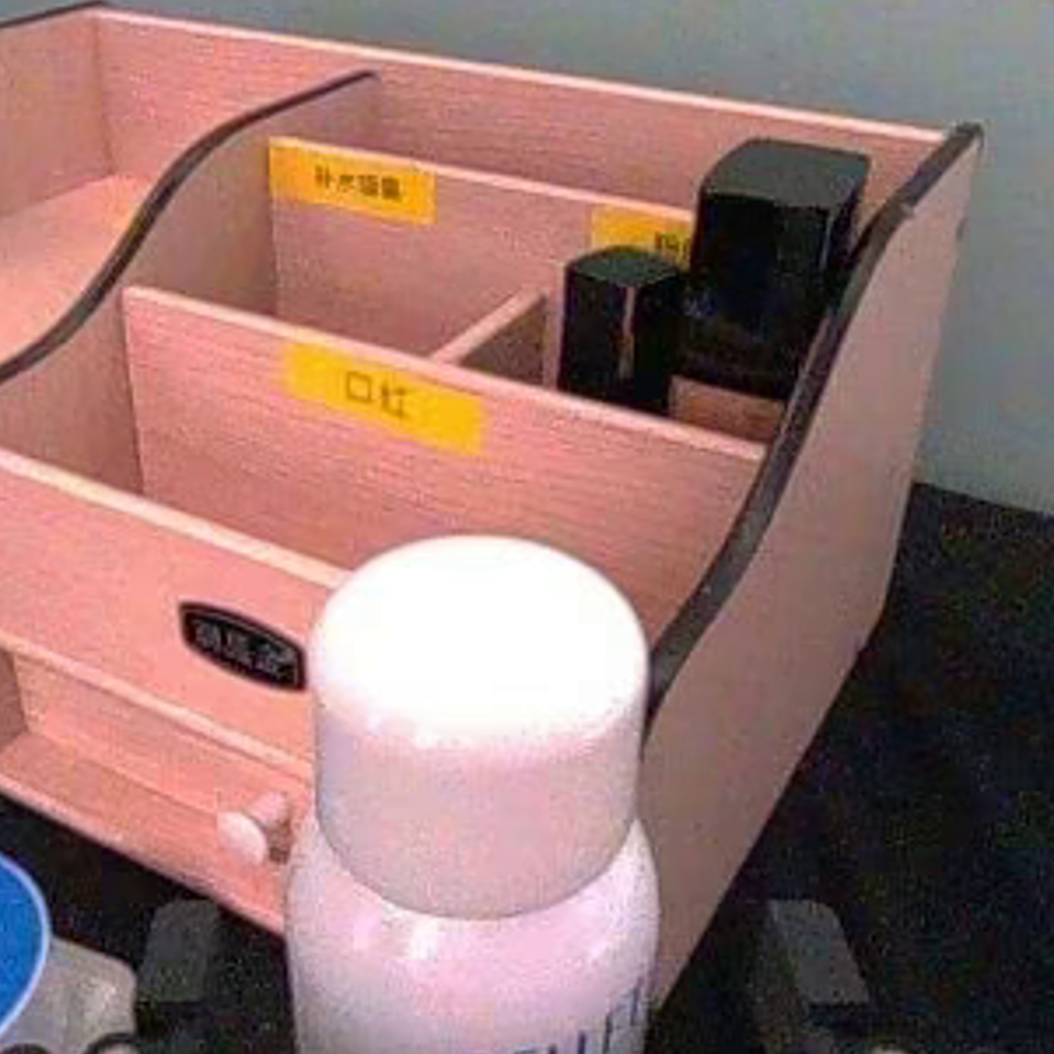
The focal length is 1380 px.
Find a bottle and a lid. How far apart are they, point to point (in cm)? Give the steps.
Bottle: pixel (474, 870), depth ~ 13.8 cm
Lid: pixel (481, 660), depth ~ 13.6 cm
Difference in the image plane ~ 2.1 cm
Depth difference = 13.8 - 13.6 = 0.2 cm
Total distance = sqrt(difference in the image plane**2 + depth difference**2) = sqrt(2.1**2 + 0.2**2) = 2.1 cm
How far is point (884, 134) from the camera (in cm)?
32.5
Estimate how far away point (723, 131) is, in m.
0.345
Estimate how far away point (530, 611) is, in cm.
14.2
